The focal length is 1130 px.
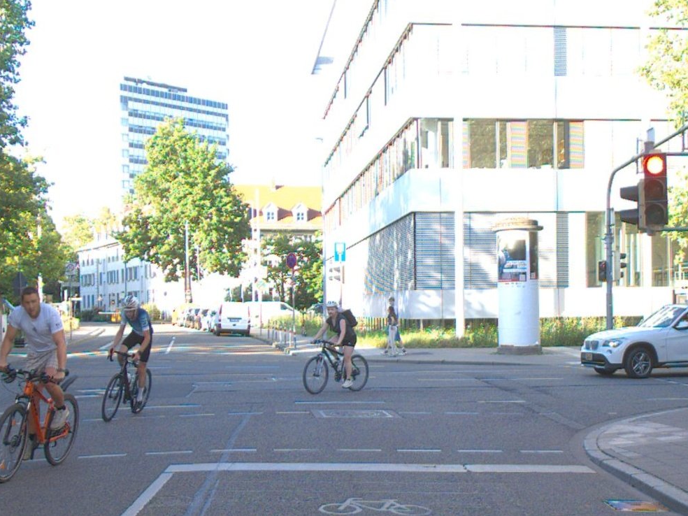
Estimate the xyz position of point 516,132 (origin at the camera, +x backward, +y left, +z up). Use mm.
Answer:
(-47841, -7316, 5052)

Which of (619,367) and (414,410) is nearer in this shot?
(414,410)

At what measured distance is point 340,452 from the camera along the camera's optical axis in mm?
12304

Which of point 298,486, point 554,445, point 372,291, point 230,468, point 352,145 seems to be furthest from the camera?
point 352,145

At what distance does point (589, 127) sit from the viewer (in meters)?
48.0

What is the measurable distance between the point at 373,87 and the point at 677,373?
125ft

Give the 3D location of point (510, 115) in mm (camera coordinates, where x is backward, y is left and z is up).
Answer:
(-47588, -7029, 5742)

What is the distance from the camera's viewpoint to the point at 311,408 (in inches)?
675

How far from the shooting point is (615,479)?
10.6 meters

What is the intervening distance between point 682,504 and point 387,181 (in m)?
46.8

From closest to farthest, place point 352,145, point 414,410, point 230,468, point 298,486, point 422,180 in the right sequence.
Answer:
point 298,486
point 230,468
point 414,410
point 422,180
point 352,145

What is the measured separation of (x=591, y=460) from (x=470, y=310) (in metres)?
35.3

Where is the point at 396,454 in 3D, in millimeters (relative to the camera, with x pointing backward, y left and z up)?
(-12136, -571, -2021)

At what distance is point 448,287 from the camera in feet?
155

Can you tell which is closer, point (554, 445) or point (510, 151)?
point (554, 445)

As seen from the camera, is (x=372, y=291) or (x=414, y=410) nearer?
(x=414, y=410)

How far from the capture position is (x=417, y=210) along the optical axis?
47.1 m

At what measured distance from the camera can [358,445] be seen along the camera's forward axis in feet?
42.0

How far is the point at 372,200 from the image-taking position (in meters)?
62.2

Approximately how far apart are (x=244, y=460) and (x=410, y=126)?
37.9 meters

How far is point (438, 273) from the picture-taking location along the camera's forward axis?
4716 centimetres

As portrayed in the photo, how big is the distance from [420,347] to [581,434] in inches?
1027

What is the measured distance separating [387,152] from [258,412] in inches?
1559
